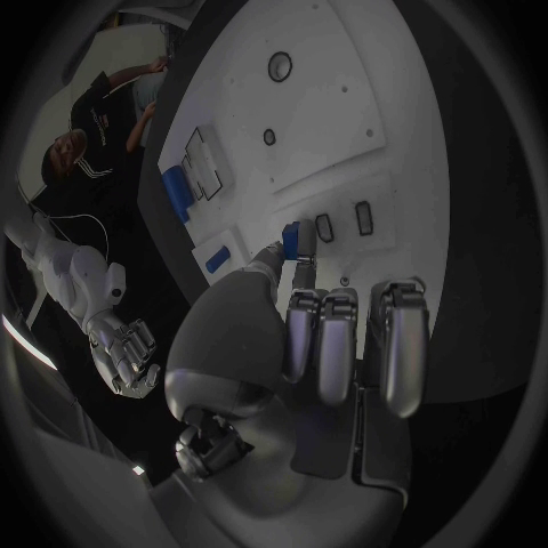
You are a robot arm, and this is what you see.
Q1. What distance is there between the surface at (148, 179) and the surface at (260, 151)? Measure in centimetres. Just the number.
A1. 36.6

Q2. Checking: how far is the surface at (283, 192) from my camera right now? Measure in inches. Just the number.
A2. 5.8

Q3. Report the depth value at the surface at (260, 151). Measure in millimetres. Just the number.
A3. 128

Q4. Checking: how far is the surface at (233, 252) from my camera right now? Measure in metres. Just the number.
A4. 0.216

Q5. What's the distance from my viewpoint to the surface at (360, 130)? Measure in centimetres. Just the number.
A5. 8.2

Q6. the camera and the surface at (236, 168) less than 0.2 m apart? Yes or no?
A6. yes

